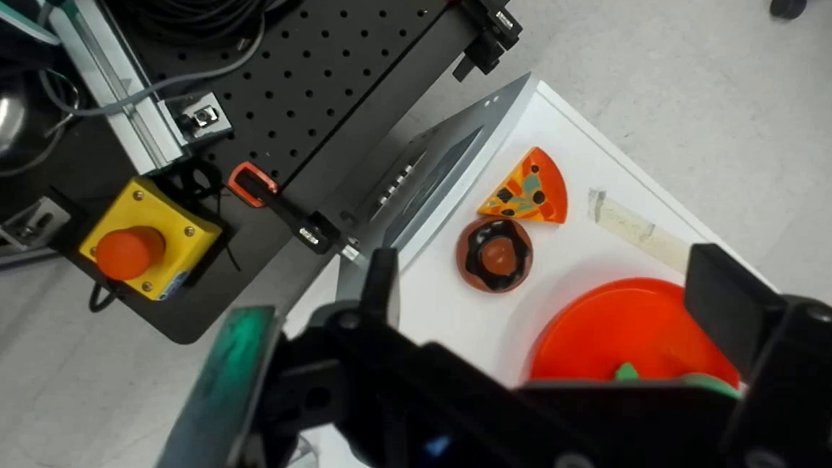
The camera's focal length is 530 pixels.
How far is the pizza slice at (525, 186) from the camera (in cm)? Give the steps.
Physical span ≈ 5.4 cm
Edge pixels: (521, 219), (530, 149)
Span in the image = √((530 - 521)² + (219 - 149)²) = 71 px
Depth = focal length × physical span / span in the image = 530 × 5.4 / 71 = 40.3 cm
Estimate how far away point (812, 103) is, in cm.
139.1
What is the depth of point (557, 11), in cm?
126.0
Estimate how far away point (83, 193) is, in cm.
46.4
